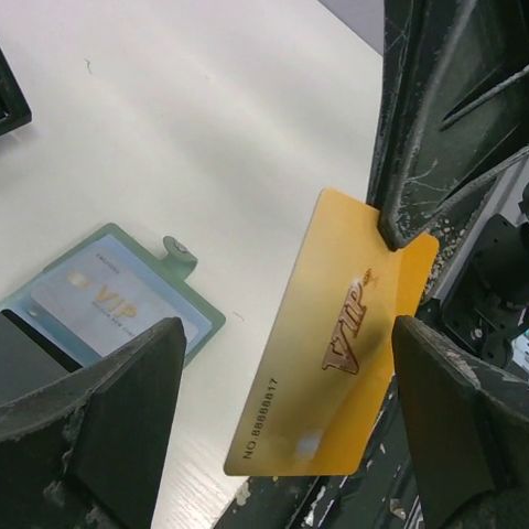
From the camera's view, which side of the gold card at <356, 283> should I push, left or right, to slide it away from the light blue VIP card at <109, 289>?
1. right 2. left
2
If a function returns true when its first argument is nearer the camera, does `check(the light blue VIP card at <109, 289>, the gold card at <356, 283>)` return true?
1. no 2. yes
1
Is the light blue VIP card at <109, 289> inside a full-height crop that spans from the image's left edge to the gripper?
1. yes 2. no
1
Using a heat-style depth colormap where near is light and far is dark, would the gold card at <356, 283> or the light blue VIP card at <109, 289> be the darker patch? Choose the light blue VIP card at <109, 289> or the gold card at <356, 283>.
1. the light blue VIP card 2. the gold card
1
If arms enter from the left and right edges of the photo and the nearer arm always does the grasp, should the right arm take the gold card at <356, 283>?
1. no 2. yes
2
